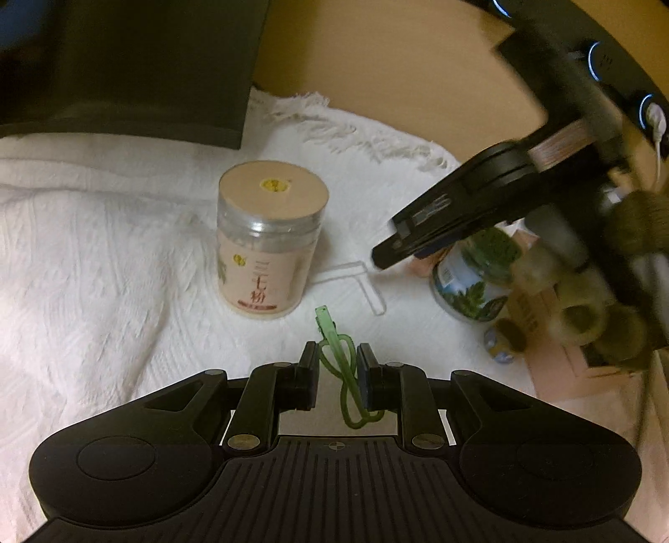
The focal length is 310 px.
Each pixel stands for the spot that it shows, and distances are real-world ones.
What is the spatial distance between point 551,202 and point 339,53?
0.298m

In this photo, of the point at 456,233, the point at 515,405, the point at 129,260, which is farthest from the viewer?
the point at 129,260

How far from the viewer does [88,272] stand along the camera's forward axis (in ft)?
0.563

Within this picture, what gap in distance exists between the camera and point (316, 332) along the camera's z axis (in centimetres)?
24.8

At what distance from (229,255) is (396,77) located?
28.5cm

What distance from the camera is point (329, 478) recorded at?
4.7cm

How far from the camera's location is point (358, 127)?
0.315m

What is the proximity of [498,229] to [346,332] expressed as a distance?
0.604ft

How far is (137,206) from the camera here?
228mm

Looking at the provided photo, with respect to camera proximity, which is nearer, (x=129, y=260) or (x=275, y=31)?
(x=129, y=260)

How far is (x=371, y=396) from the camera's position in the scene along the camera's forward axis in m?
0.099

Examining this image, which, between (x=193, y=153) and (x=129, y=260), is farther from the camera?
(x=193, y=153)

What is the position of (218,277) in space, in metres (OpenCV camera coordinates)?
(-0.103, 0.001, 0.249)

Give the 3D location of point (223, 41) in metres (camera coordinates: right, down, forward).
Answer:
(-0.093, -0.187, 0.183)

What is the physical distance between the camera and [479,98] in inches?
12.33

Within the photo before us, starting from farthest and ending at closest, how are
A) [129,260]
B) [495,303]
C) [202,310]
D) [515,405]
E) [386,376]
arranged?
[495,303]
[202,310]
[129,260]
[386,376]
[515,405]

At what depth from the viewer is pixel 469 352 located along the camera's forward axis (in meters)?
0.276

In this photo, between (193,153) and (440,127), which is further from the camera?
(440,127)

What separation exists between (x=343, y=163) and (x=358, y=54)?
14.0 centimetres

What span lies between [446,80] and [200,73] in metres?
0.276

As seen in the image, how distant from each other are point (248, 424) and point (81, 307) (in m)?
0.183

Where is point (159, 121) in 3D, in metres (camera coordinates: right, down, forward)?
(-0.165, -0.140, 0.223)

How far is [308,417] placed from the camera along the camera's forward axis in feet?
0.645
